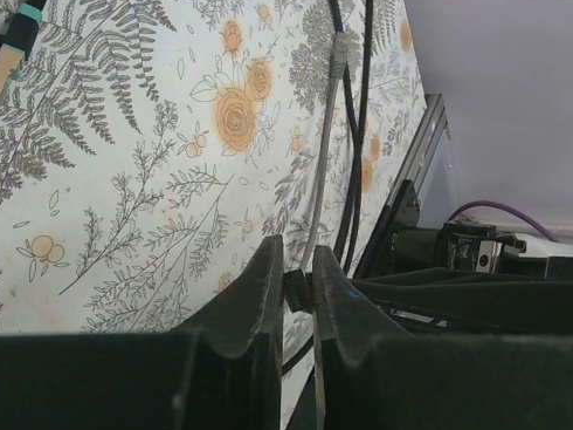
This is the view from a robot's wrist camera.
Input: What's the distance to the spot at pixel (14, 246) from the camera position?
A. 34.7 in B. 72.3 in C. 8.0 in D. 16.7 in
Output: C
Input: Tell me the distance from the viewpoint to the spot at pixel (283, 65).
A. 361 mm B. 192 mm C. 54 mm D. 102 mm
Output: A
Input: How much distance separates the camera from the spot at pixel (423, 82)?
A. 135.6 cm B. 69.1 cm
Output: B
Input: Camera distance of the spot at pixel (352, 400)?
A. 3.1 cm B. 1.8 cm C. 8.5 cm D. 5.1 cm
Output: D
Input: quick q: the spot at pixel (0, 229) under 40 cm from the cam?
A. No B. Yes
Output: B
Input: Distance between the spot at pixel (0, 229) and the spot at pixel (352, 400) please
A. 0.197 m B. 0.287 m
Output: A
